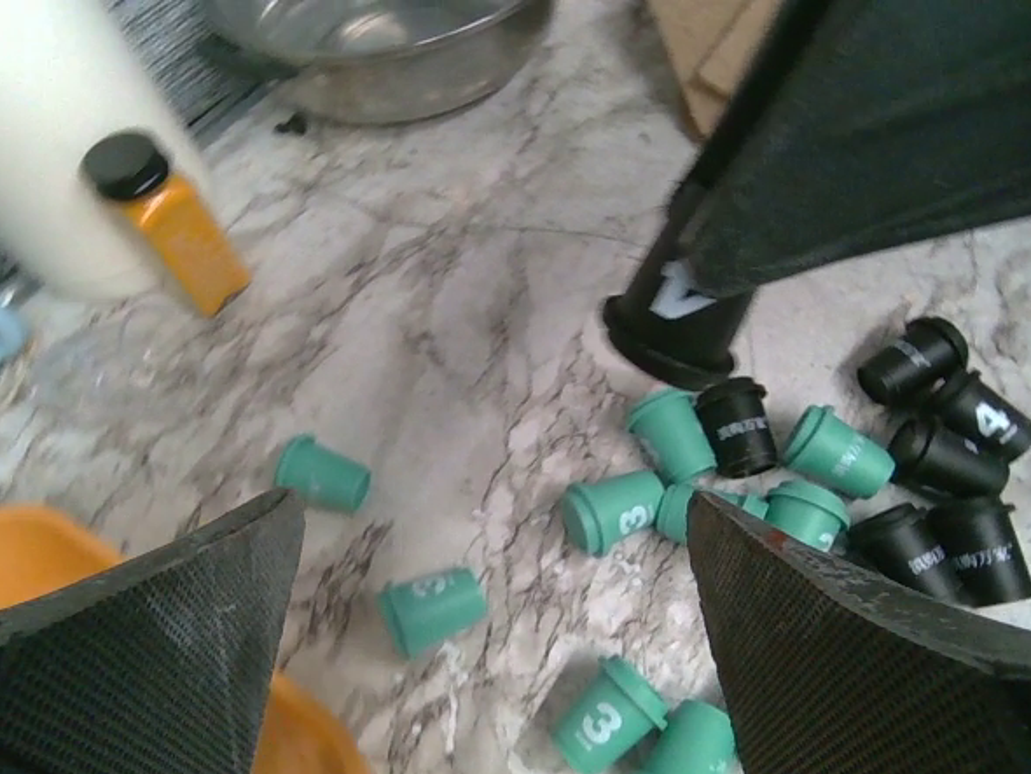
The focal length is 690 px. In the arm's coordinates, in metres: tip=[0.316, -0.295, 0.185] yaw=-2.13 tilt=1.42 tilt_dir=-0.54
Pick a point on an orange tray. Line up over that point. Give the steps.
Orange tray: at (13, 554)
Spot straight below the gripper: (538, 671)
Error right in the picture ≈ -0.241 m
Error up in the picture ≈ 0.048 m
Picture right, in the arm's axes = (cos(yaw), sin(yaw)) = (cos(-2.13), sin(-2.13)) = (-0.531, -0.848)
Picture up, in the arm's axes = (-sin(yaw), cos(yaw)) = (0.848, -0.531)
Move = error right * picture right + error up * picture up = -0.241 * (-0.531, -0.848) + 0.048 * (0.848, -0.531) = (0.169, 0.179) m
New position = tip + move = (0.316, -0.295) + (0.169, 0.179) = (0.485, -0.116) m
Distance to move = sqrt(0.169^2 + 0.179^2) = 0.246 m
Lined up before the move (within 0.02 m)? 0.246 >= 0.02, so no
